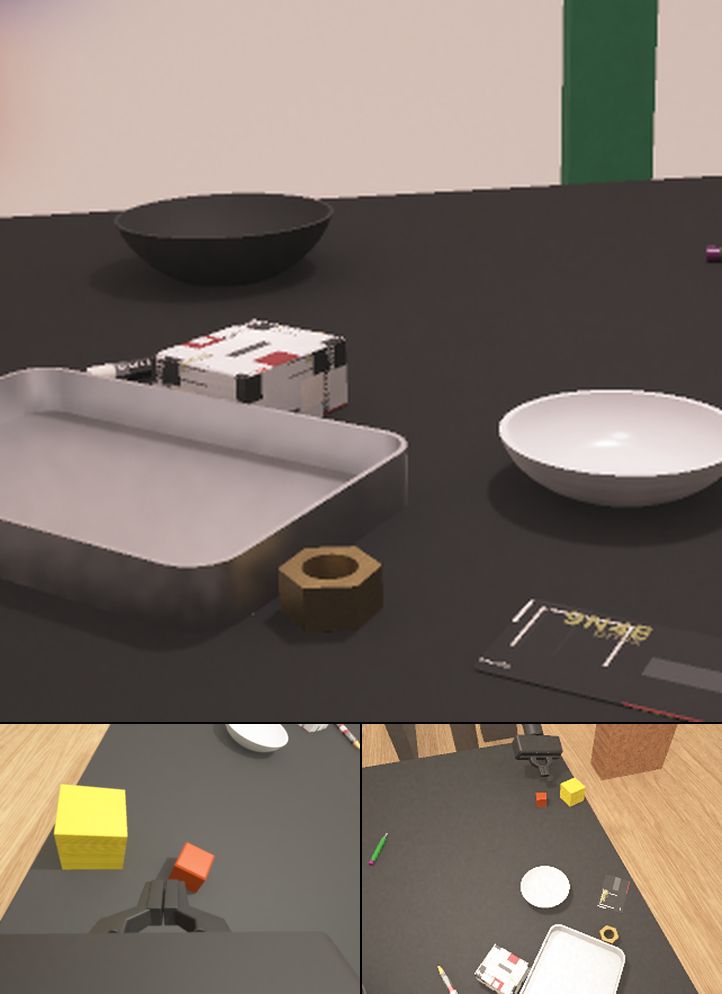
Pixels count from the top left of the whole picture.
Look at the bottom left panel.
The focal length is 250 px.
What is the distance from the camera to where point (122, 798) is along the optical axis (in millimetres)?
197

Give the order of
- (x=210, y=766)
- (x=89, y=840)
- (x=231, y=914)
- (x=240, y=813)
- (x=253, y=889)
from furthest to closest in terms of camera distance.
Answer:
1. (x=210, y=766)
2. (x=240, y=813)
3. (x=253, y=889)
4. (x=231, y=914)
5. (x=89, y=840)

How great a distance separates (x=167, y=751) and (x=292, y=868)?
8.31 inches

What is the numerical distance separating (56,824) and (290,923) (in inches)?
8.36

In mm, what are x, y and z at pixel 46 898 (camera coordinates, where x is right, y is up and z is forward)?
(-100, -30, 187)

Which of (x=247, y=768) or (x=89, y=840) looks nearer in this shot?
(x=89, y=840)

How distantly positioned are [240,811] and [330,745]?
0.31 meters

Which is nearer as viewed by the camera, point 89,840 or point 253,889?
point 89,840

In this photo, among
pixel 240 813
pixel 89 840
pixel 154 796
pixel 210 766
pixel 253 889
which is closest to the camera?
pixel 89 840

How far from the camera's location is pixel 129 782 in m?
0.28

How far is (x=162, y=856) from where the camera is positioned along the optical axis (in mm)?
235

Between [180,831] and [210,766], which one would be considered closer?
[180,831]

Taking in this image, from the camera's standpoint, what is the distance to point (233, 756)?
0.36m

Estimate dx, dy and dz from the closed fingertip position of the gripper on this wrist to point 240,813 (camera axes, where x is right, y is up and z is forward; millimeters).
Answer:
(80, 72, 139)

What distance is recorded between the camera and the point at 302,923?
0.23 meters

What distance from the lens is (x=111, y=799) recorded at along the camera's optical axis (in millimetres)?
193

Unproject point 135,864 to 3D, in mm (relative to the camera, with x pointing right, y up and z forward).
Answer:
(-40, -5, 222)

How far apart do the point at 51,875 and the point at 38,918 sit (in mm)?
35

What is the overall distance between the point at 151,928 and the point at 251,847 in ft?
0.47

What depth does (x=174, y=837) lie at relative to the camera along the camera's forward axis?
0.823ft

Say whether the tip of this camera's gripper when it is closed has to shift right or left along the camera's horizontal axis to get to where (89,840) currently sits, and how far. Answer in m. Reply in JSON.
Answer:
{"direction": "left", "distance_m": 0.055}

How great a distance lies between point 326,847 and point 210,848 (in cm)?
15.6

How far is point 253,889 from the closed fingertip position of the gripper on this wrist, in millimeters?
116

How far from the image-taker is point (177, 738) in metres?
0.35

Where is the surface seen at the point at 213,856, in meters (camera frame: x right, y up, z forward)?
(0.028, 0.002, 0.215)

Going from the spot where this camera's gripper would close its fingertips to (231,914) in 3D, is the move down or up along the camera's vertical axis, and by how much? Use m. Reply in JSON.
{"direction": "down", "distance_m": 0.030}

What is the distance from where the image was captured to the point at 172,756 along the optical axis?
323mm
